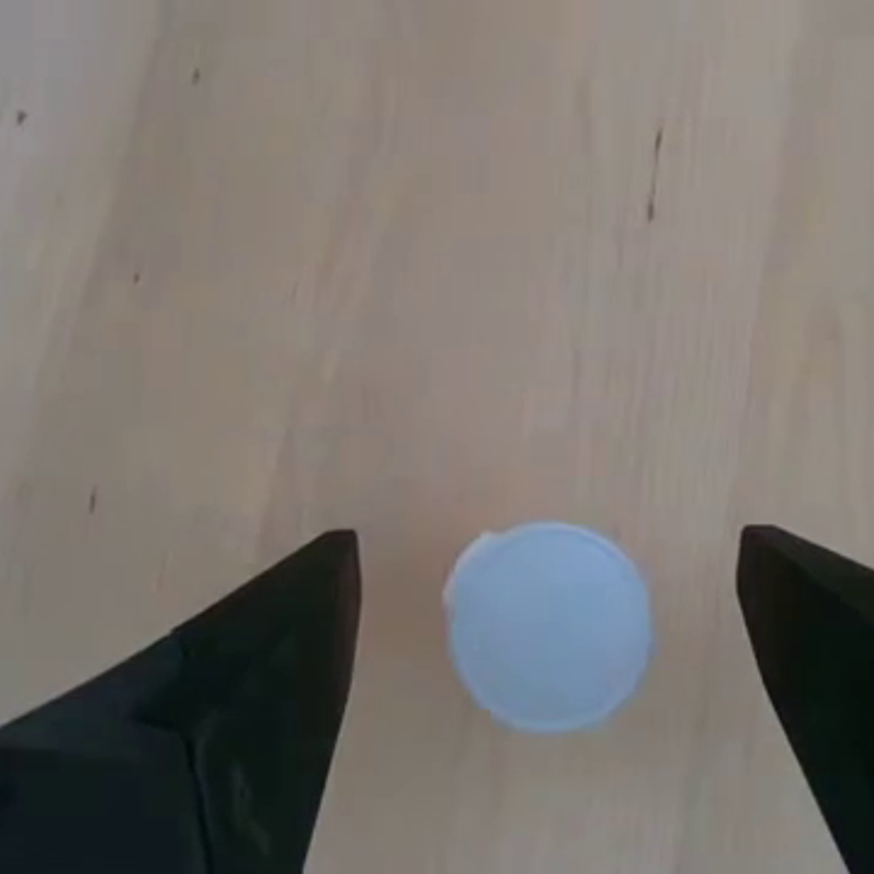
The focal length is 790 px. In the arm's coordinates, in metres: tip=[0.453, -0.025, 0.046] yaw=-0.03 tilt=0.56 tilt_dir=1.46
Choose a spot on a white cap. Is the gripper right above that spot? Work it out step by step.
White cap: at (547, 625)
Where the gripper would land: (569, 571)
Error right in the picture: about -0.004 m
Error up in the picture: about -0.007 m
Picture right, in the arm's axes = (cos(yaw), sin(yaw)) = (cos(-0.03), sin(-0.03)) = (1.000, -0.030)
Picture up, in the arm's axes = (-sin(yaw), cos(yaw)) = (0.030, 1.000)
Move = error right * picture right + error up * picture up = -0.004 * (1.000, -0.030) + (-0.007) * (0.030, 1.000) = (-0.004, -0.007) m
Goal = tip + move = (0.453, -0.025) + (-0.004, -0.007) = (0.449, -0.032) m
Distance to move = sqrt((-0.004)^2 + (-0.007)^2) = 0.008 m
Lined up (within 0.02 m)? 0.008 < 0.02, so yes
